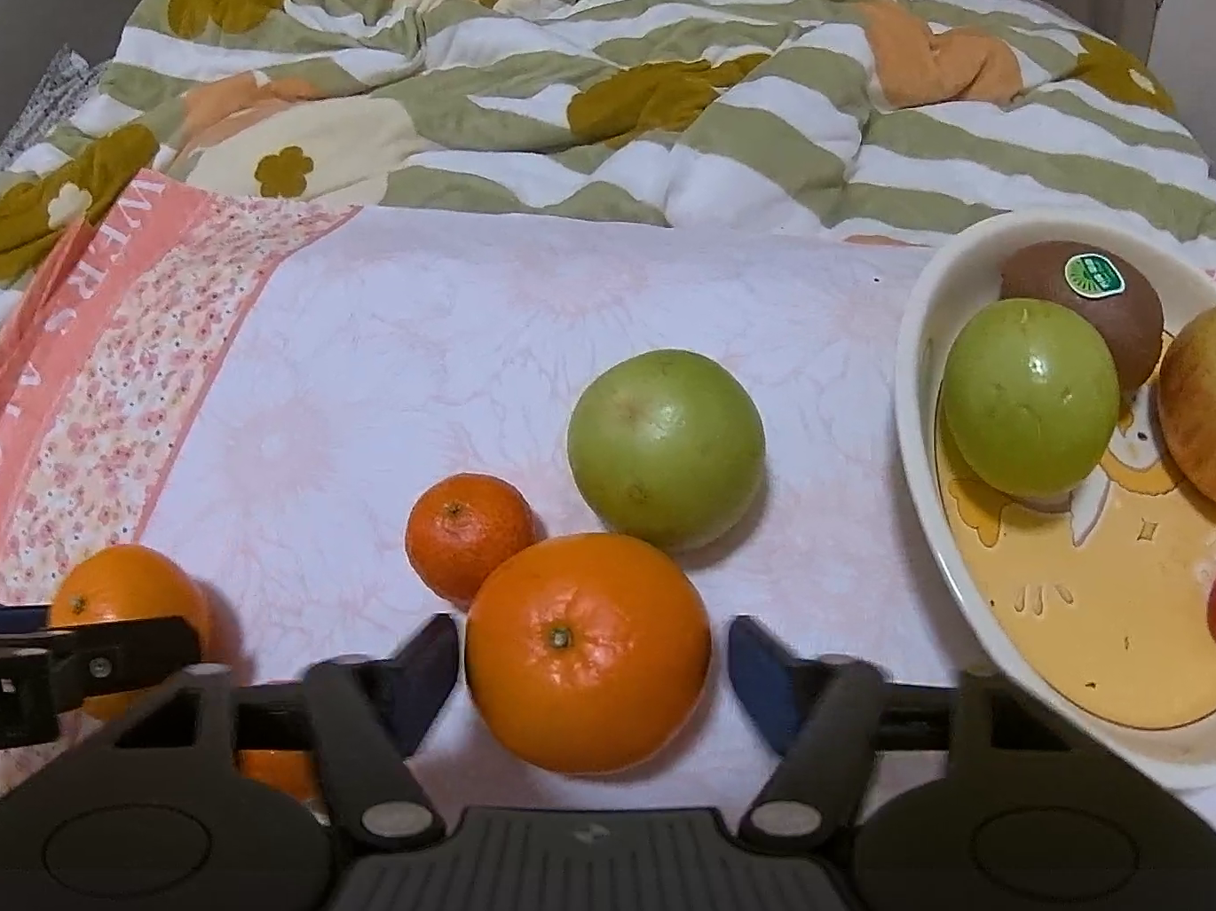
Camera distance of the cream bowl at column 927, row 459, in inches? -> 6.0 in.
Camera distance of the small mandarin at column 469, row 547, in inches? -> 6.6 in.
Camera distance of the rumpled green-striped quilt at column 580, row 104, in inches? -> 22.6 in.
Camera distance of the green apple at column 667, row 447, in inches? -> 6.2 in.
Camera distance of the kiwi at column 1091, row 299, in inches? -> 6.2 in.
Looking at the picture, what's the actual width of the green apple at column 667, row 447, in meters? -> 0.049 m.
